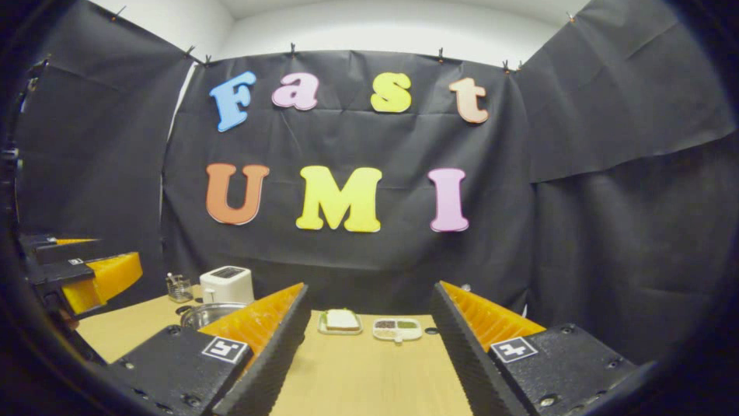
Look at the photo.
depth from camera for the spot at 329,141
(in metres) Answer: 1.094 metres
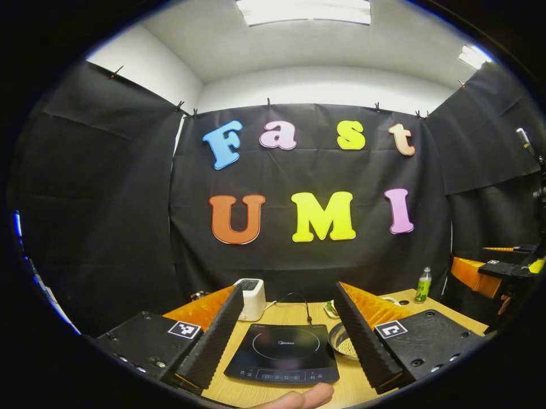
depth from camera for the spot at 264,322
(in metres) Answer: 0.573 metres
